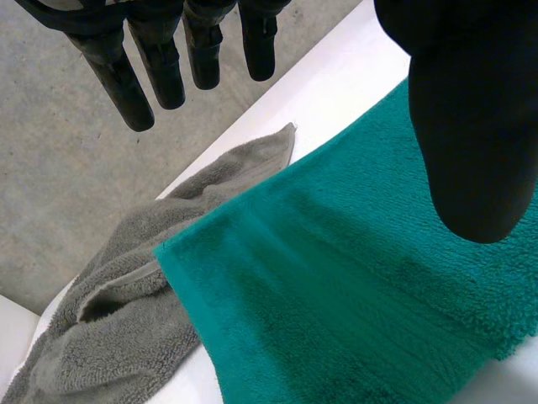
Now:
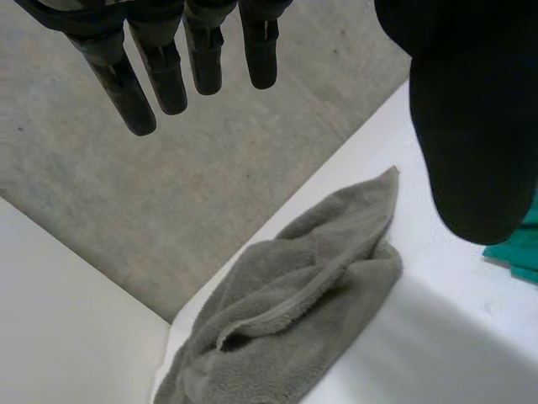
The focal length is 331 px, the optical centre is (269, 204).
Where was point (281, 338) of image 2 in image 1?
[159, 299]
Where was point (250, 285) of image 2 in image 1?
[129, 248]
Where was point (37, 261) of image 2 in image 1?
out of view
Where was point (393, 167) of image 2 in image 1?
[290, 123]
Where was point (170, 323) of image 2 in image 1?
[39, 315]
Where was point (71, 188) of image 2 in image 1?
out of view
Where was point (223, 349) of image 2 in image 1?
[84, 319]
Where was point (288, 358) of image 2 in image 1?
[166, 318]
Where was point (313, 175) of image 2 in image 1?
[212, 144]
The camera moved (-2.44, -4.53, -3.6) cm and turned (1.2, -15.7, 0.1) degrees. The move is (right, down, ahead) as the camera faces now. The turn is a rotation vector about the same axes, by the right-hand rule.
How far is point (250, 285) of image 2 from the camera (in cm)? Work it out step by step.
In image 1: (129, 248)
Lens distortion: small
Without the rotation = (129, 248) rotated by (-1.2, 15.7, -0.1) degrees = (227, 252)
Shift in y = 252 - 285 = -33 px
Pixels from centre = 252 - 204 = 48 px
Depth = (focal length * move down - pixels from centre * move ahead) / shift = (331 * (-4.53) - 48 * (-3.6)) / (-33) = (-1499.43 - (-172.8)) / (-33) = -1326.63 / (-33) = 40.2 cm
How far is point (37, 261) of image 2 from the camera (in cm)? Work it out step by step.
In image 1: out of view, so can't triangulate
Depth: about 56.2 cm
